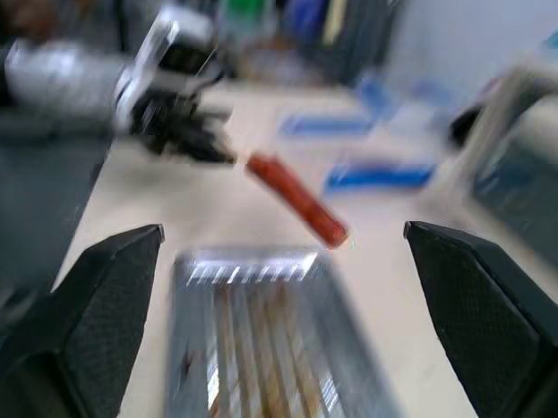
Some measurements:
Give me the depth of the spot at pixel (167, 21).
[a] 111.5 centimetres [b] 44.1 centimetres [c] 27.7 centimetres [d] 70.1 centimetres
-> c
Is the spot at pixel (48, 89) at a shallower depth than the spot at pixel (307, 366)?
[a] Yes [b] No
-> b
If I'm looking through this camera, how far away is the spot at pixel (287, 292)?
[a] 27.7 centimetres [b] 14.2 centimetres
-> a
I wonder if the spot at pixel (235, 268) is further away from the camera than the spot at pixel (497, 384).
[a] No [b] Yes
-> b
